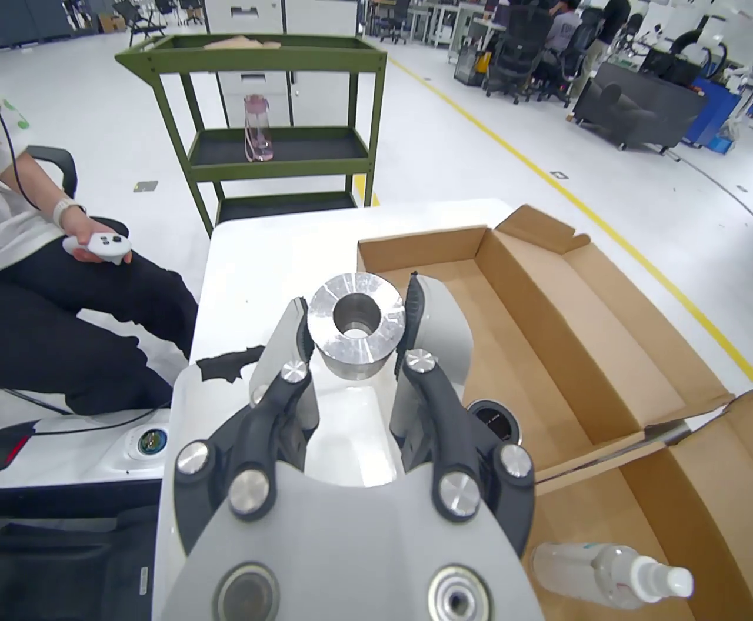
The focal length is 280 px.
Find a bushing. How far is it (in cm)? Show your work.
Position in the image: (356, 346)
Edges: (315, 292), (393, 352)
Size in pixels = √((393 − 315)² + (352 − 292)²) = 98 px
Actual size ≈ 3.9 cm
Distance from the camera = focal length × actual size ÷ size in pixels = 280 × 3.9 ÷ 98 = 11.1 cm
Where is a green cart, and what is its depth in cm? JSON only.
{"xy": [314, 167], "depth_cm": 97.9}
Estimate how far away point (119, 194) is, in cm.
147.4
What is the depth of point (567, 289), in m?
0.395
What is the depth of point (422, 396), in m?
0.082
